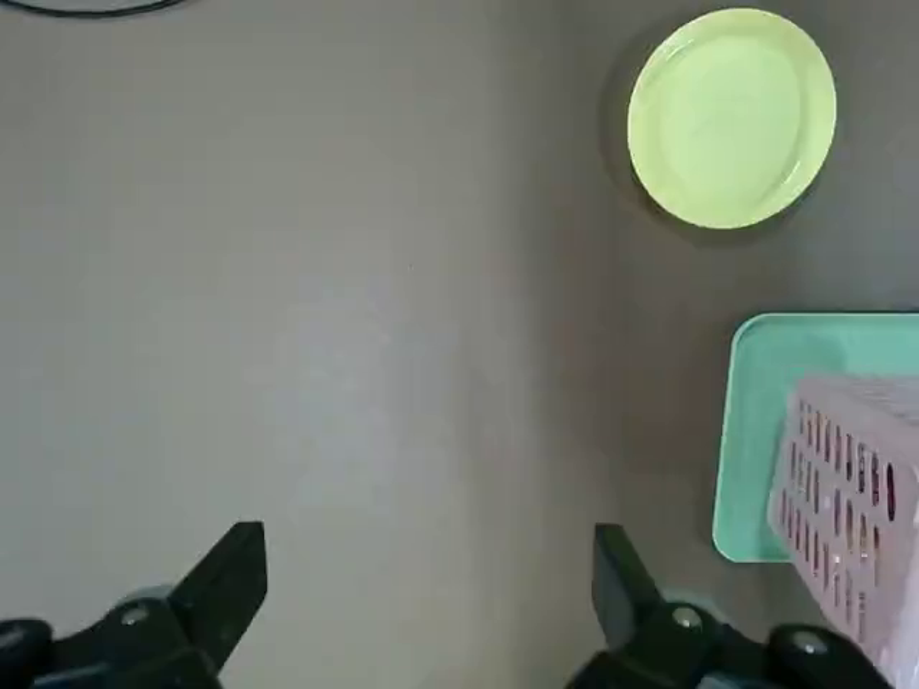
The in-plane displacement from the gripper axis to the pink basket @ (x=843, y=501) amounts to 286 millimetres right and 91 millimetres down.
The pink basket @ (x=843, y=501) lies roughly 388 millimetres from the fingertips.
